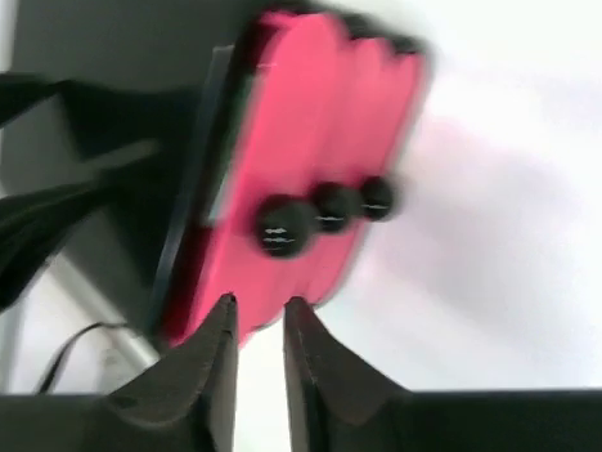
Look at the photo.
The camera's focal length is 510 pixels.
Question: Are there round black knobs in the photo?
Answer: Yes, there are round black knobs on the pink panels.

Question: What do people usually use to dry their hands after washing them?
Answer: A towel.

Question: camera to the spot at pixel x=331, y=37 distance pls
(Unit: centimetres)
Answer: Close to 23.0 cm.

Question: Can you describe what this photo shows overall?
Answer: The photo is a tilted, blurry view of a dark unit with bright pink rounded panels that have round black knobs. A pale surface fills the right side, and dark gripper fingers reach up from the bottom edge.

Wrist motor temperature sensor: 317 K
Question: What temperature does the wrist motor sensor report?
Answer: The wrist motor sensor reports 317 K.

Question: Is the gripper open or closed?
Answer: The gripper is open, with a gap between its two fingertips.

